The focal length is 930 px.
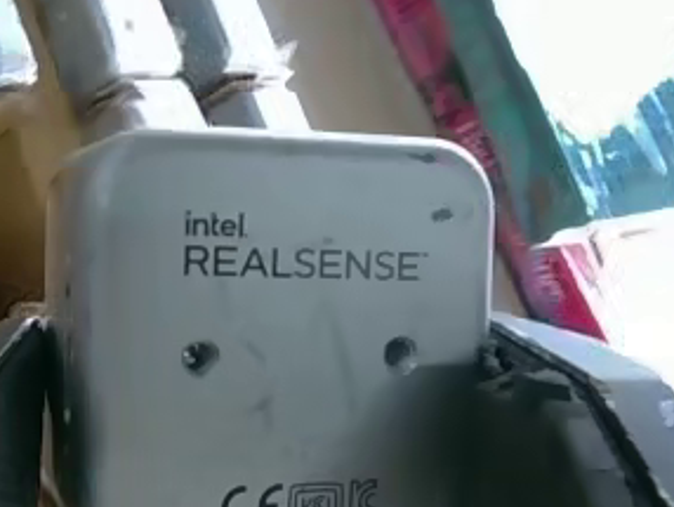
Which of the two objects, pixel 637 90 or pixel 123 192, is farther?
pixel 637 90

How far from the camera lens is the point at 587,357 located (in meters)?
0.09

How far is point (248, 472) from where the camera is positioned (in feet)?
0.30

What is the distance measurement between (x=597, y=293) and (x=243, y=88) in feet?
0.74

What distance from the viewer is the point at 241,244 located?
3.55 inches

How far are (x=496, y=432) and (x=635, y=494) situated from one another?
2.2 cm

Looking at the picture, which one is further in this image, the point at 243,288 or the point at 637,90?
the point at 637,90

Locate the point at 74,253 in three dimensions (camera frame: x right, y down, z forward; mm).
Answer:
(-25, 0, 87)

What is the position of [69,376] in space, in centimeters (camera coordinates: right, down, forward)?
(-2.6, 1.2, 8.9)

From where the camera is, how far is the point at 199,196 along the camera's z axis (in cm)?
8.9

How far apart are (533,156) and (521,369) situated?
0.980ft

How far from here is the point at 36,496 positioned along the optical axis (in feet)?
0.31

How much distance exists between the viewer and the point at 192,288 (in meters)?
0.09

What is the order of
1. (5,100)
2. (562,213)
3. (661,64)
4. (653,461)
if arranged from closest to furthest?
(653,461)
(5,100)
(562,213)
(661,64)

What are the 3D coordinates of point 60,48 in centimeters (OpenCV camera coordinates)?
(-6.7, -5.0, 22.0)

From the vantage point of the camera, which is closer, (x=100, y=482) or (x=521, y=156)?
(x=100, y=482)

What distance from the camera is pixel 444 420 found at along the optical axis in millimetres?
98

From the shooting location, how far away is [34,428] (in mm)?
94

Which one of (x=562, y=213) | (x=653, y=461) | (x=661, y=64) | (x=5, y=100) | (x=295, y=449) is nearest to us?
(x=653, y=461)

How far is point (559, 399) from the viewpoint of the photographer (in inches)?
3.22
